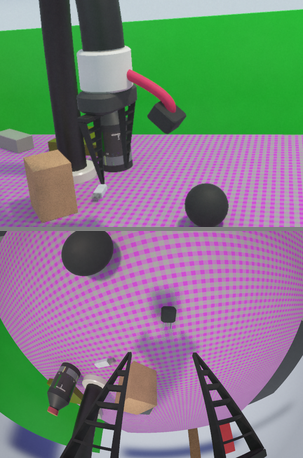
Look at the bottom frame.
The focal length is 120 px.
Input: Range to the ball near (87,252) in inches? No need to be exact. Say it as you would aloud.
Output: Three inches
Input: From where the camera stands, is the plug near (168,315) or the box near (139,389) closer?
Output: The plug
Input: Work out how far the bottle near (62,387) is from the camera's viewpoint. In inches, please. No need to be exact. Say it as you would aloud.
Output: Nine inches
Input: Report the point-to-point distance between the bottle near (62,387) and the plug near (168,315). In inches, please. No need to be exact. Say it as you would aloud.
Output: Twelve inches
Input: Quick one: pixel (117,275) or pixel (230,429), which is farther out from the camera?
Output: Pixel (230,429)
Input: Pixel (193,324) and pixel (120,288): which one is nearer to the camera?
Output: Pixel (120,288)
